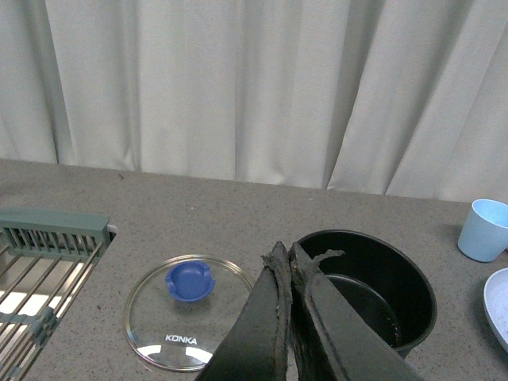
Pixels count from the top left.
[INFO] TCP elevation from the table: 290mm
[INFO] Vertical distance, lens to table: 362mm
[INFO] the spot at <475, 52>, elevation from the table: 293mm
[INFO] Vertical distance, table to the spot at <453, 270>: 0mm
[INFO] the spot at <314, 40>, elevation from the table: 289mm
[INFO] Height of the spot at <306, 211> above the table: 0mm
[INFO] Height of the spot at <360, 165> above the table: 68mm
